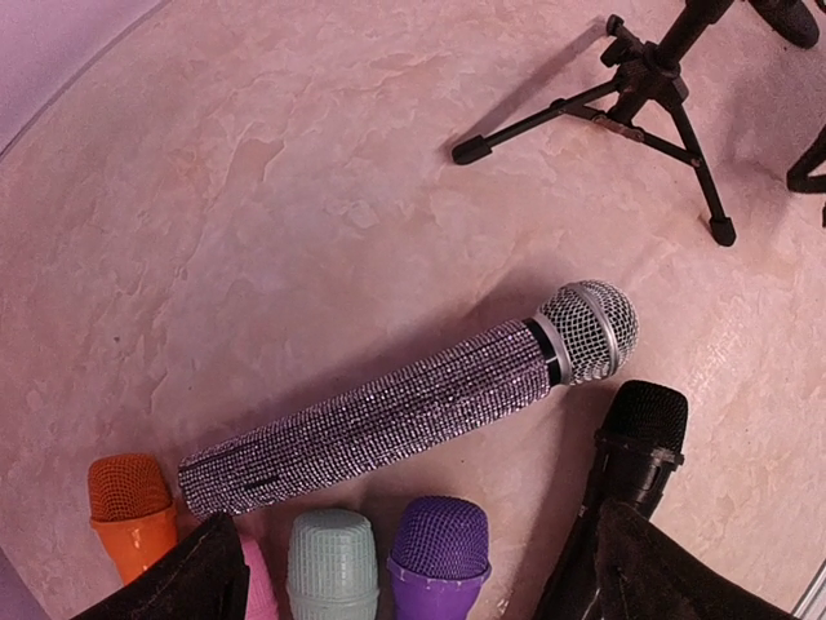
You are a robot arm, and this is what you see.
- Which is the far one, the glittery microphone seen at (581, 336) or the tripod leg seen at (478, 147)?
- The tripod leg
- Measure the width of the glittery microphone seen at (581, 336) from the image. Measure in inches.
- Approx. 1.5 in
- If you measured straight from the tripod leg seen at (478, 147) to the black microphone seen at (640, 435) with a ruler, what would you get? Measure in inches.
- Approx. 7.0 in
